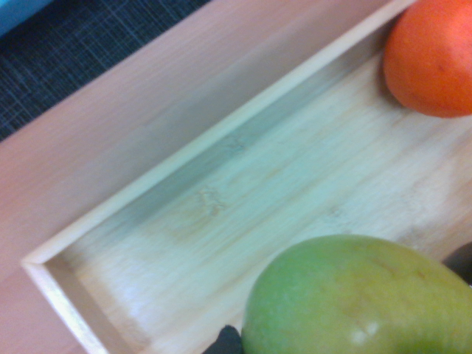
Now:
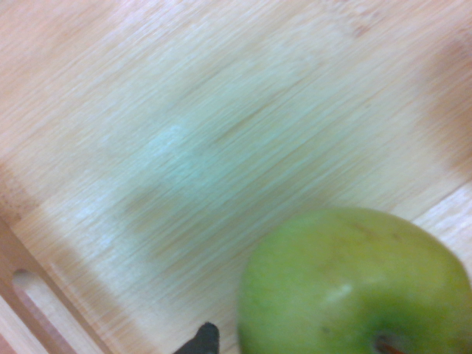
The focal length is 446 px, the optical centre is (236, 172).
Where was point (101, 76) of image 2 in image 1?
[198, 272]
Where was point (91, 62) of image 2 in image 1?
[192, 264]
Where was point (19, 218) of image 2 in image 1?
out of view
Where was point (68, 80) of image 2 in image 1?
[178, 276]
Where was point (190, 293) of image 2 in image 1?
out of view
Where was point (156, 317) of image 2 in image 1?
out of view
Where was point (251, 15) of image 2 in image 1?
[286, 235]
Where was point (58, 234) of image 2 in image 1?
out of view
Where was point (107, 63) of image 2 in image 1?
[202, 265]
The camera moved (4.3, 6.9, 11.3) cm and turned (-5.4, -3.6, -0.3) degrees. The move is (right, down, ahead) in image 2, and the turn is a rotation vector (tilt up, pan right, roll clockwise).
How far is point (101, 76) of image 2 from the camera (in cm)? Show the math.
Match in image 1: (198, 272)
Lens distortion: small
With the camera's turn undone = (198, 272) rotated by (5.4, 3.6, 0.3) degrees = (226, 228)
Disparity in y = 228 - 76 = 152 px
Pixels from centre = 228 - 172 = 56 px
Depth = (focal length * move down - pixels from centre * move ahead) / disparity = (446 * 6.9 - 56 * 11.3) / 152 = (3077.4 - 632.8) / 152 = 2444.6 / 152 = 16.1 cm
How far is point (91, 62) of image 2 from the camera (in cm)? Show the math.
Match in image 1: (192, 264)
Lens distortion: small
With the camera's turn undone = (192, 264) rotated by (5.4, 3.6, 0.3) degrees = (220, 220)
Disparity in y = 220 - 62 = 158 px
Pixels from centre = 220 - 172 = 48 px
Depth = (focal length * move down - pixels from centre * move ahead) / disparity = (446 * 6.9 - 48 * 11.3) / 158 = (3077.4 - 542.4) / 158 = 2535 / 158 = 16.0 cm
